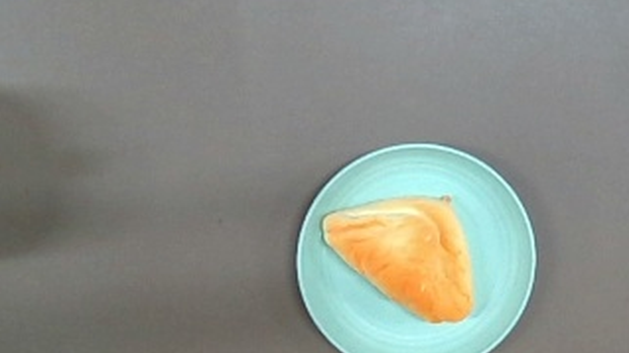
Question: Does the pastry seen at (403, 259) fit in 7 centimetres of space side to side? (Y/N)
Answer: N

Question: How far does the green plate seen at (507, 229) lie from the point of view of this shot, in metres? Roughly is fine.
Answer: Approximately 0.65 metres.

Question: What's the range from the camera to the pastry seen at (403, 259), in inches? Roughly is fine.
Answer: The camera is 24 inches from the pastry seen at (403, 259).

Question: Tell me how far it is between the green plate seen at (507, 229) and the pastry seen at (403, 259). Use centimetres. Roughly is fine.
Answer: 10 centimetres or so.

